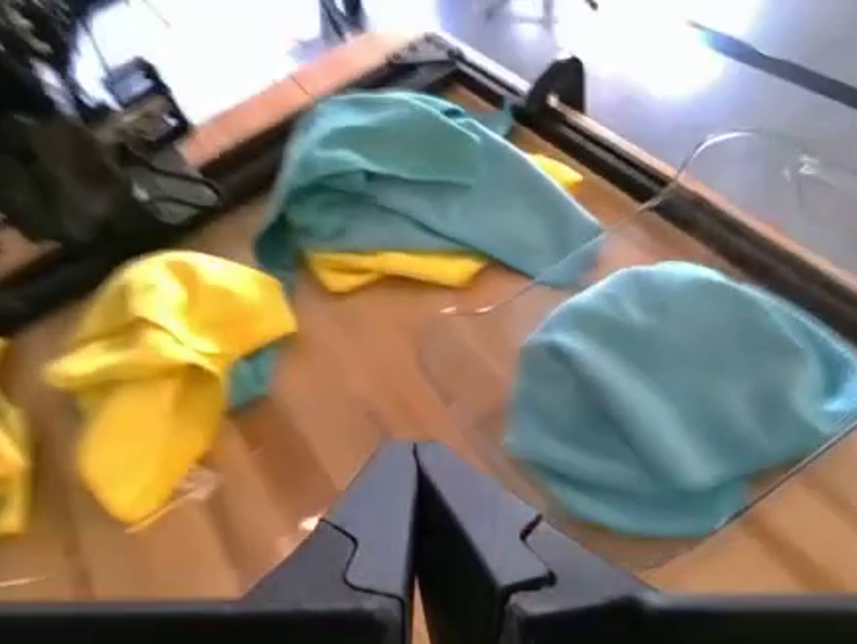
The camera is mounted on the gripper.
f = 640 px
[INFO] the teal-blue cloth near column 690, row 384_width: 0.17 m.
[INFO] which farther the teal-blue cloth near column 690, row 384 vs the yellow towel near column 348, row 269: The yellow towel.
